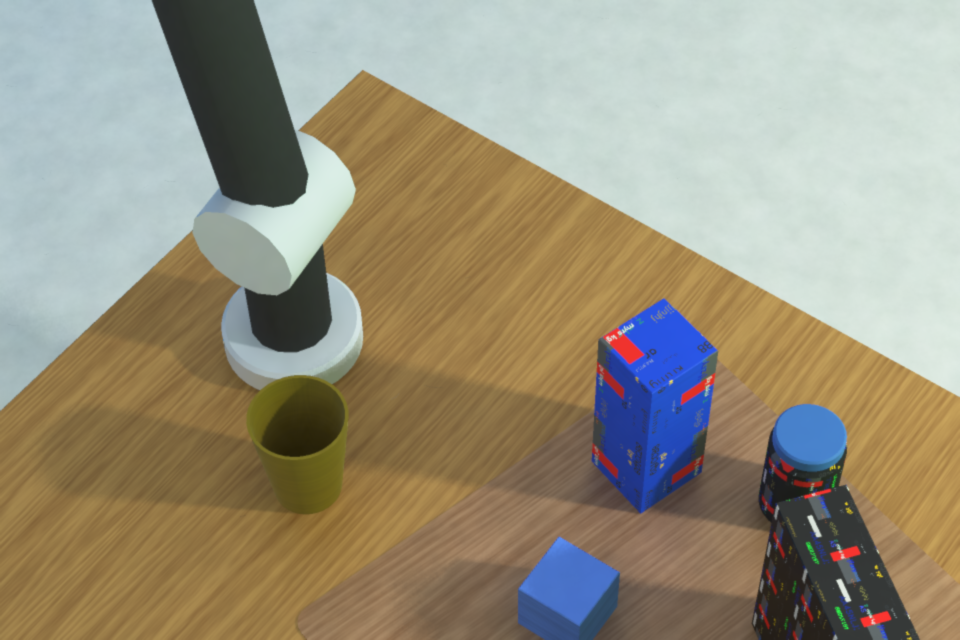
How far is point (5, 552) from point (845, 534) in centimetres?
75.7

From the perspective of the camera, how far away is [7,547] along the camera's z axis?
1.820 metres

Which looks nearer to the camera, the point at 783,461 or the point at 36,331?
the point at 783,461

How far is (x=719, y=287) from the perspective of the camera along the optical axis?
1.986 meters

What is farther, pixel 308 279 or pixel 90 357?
pixel 90 357

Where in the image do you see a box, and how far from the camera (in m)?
[652, 404], 1.689 m

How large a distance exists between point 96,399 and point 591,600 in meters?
0.532

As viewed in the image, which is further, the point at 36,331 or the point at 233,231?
the point at 36,331

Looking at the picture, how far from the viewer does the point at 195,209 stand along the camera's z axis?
115.15 inches

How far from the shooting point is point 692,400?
5.690 feet

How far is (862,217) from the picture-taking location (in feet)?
9.506

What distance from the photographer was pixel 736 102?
3035 mm

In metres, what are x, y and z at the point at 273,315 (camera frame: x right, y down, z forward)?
(-0.191, -0.004, 1.857)

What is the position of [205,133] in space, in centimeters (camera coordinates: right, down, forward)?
(-23.1, -15.7, 168.6)

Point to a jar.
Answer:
(802,455)

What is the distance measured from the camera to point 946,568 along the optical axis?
1.793 meters

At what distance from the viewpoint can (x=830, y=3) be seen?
124.33 inches

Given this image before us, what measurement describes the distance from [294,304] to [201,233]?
12.1 centimetres

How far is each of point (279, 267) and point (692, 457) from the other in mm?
410
